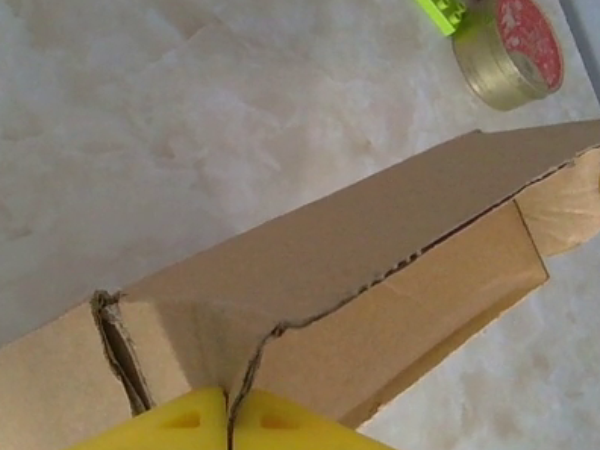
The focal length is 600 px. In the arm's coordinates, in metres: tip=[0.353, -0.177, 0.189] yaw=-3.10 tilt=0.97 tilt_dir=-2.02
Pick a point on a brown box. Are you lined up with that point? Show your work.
Brown box: at (290, 320)
Going straight down, the gripper lands at: (70, 425)
Error right in the image ≈ -0.003 m
Error up in the image ≈ 0.013 m
Image right, in the arm's axes = (cos(yaw), sin(yaw)) = (cos(-3.10), sin(-3.10)) = (-0.999, -0.042)
Image up, in the arm's axes = (-sin(yaw), cos(yaw)) = (0.042, -0.999)
Move = error right × image right + error up × image up = -0.003 × (-0.999, -0.042) + 0.013 × (0.042, -0.999) = (0.004, -0.013) m
Target = tip + move = (0.353, -0.177) + (0.004, -0.013) = (0.357, -0.190) m
Length of the move = √(0.004² + (-0.013)²) = 0.014 m
Lined up (within 0.02 m)? 0.014 < 0.02, so yes
